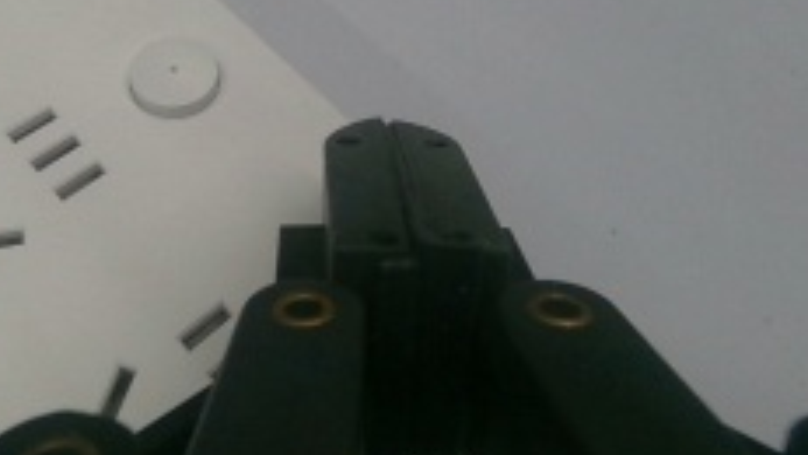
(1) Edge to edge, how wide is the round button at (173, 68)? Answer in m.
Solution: ~0.014 m
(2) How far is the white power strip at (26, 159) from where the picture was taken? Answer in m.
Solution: ~0.112 m
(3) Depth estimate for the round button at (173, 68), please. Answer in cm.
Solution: ~12.3 cm
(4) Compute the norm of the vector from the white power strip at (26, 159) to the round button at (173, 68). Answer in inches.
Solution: ~1.1 in
